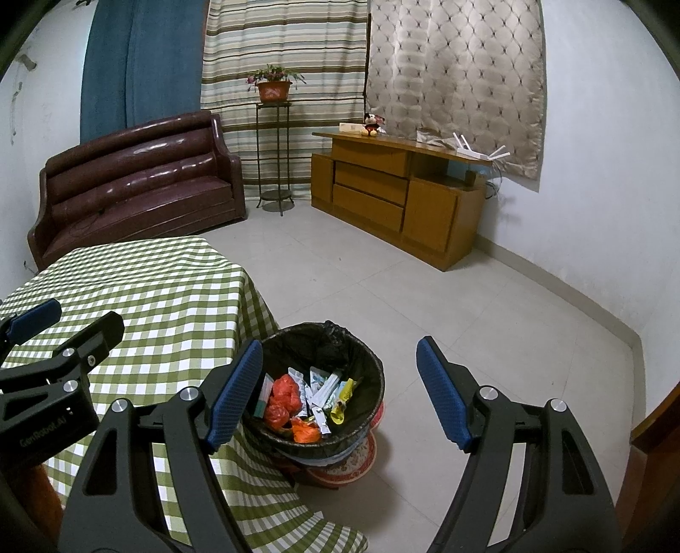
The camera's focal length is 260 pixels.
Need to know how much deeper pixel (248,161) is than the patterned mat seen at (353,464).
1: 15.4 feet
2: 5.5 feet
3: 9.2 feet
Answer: 2: 5.5 feet
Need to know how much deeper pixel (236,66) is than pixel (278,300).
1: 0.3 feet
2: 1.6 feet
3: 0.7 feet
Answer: 2: 1.6 feet
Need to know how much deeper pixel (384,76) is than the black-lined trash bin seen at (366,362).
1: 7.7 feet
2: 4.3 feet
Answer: 2: 4.3 feet
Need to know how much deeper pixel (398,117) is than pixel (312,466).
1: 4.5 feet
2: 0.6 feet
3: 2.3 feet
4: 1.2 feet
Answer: 1: 4.5 feet
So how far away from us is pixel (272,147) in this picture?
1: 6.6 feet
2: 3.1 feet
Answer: 1: 6.6 feet
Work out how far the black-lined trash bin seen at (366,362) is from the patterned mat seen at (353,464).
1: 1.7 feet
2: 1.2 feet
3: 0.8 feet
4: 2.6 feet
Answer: 3: 0.8 feet
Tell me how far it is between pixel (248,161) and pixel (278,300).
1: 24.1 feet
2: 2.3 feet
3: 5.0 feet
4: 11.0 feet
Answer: 3: 5.0 feet
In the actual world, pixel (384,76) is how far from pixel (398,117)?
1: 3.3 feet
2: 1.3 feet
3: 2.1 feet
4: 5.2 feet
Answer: 2: 1.3 feet
